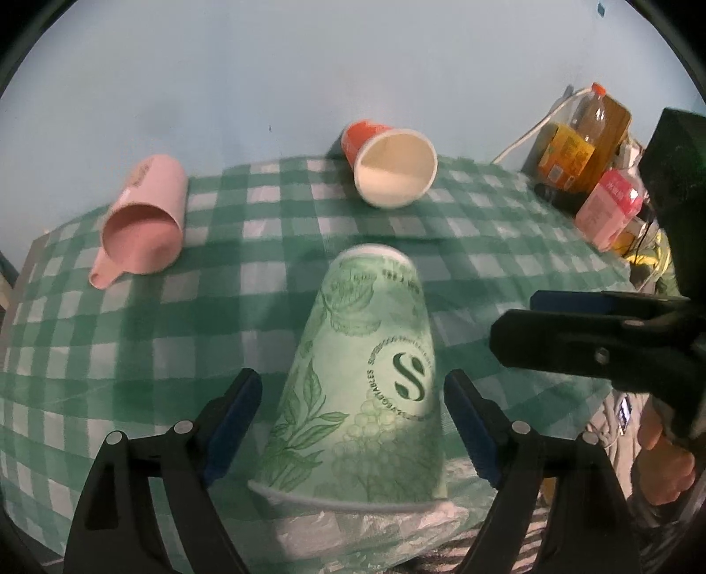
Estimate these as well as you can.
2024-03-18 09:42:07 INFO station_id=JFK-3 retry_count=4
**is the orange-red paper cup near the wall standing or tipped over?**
tipped over on its side

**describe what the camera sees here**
A checked table by a pale blue wall holds a leaf-print paper cup between black gripper fingers, with a mug and another paper cup behind it and bottles off to the right.

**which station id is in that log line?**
The station id is JFK-3.

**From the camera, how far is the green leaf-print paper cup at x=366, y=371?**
Looks like 9.5 cm.

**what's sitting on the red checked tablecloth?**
cloth is green and white; cups and a mug

